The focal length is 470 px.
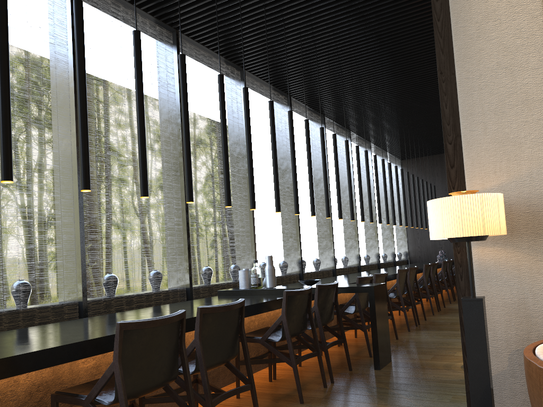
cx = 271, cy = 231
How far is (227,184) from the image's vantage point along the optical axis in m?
4.37

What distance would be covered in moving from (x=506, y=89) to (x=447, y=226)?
3.11 feet

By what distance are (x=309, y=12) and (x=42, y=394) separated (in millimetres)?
4872

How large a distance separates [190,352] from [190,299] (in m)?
2.97

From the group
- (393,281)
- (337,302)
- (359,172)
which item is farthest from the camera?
(393,281)

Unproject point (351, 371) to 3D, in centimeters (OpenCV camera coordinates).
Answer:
(73, 128, 426)

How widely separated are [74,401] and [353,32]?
5.55 metres

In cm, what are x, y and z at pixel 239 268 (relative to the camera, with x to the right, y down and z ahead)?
(-46, 54, 667)

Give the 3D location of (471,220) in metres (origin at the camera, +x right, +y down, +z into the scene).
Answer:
(0.98, -0.05, 2.30)

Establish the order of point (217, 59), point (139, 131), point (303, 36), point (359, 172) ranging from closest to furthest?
1. point (139, 131)
2. point (303, 36)
3. point (217, 59)
4. point (359, 172)

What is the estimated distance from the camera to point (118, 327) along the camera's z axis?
2.12 m

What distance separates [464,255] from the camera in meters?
2.75

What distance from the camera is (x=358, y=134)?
11.4 meters

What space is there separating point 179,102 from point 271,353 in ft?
10.8

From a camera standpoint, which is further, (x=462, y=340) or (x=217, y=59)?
(x=217, y=59)

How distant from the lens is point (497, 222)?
2.31 m

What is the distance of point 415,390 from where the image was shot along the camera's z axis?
357 cm

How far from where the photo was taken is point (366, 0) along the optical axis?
5.41 metres

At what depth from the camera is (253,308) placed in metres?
3.91

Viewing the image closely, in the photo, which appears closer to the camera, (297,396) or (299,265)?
(297,396)

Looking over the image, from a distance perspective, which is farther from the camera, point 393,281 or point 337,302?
point 393,281

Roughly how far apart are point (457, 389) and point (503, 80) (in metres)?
2.21

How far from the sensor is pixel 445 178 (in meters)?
14.2
